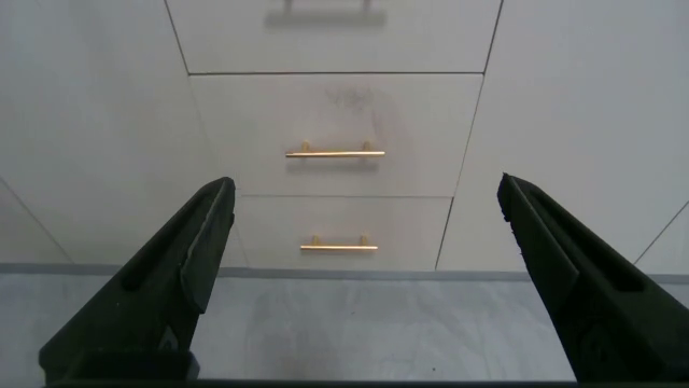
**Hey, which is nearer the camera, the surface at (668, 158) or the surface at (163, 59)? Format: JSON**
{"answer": "surface at (163, 59)"}

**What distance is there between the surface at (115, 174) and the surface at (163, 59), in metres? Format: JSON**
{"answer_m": 0.244}

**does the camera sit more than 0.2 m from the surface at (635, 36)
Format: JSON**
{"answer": true}

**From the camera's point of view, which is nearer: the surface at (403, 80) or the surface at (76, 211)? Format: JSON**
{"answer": "surface at (403, 80)"}

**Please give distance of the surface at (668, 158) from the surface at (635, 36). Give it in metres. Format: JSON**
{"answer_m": 0.243}

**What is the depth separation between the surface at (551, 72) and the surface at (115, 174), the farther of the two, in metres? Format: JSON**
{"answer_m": 0.118}

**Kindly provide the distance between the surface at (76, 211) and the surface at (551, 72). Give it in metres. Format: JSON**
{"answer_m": 0.843}

